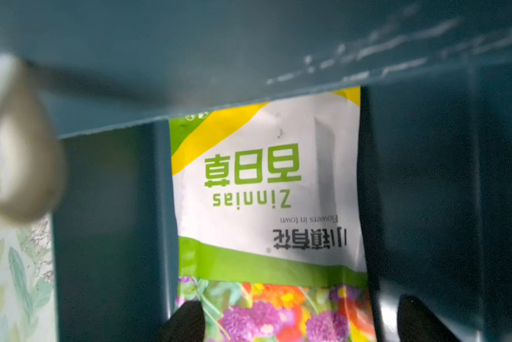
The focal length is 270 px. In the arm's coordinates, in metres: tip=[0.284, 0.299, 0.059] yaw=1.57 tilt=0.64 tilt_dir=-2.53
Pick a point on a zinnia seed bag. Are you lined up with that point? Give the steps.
Zinnia seed bag: at (272, 262)
Spot straight below the gripper: (321, 276)
Gap right in the image ≈ -0.025 m
Gap up in the image ≈ 0.003 m
Image right, in the arm's axes = (cos(yaw), sin(yaw)) = (cos(1.57), sin(1.57)) = (0.001, 1.000)
Image up, in the arm's axes = (-sin(yaw), cos(yaw)) = (-1.000, 0.001)
Move = gap right × image right + gap up × image up = -0.025 × (0.001, 1.000) + 0.003 × (-1.000, 0.001) = (-0.003, -0.025) m
Goal = tip + move = (0.284, 0.299) + (-0.003, -0.025) = (0.281, 0.274) m
Distance to move = √((-0.003)² + (-0.025)²) = 0.025 m
Lined up (within 0.02 m)? 0.025 ≥ 0.02, so no
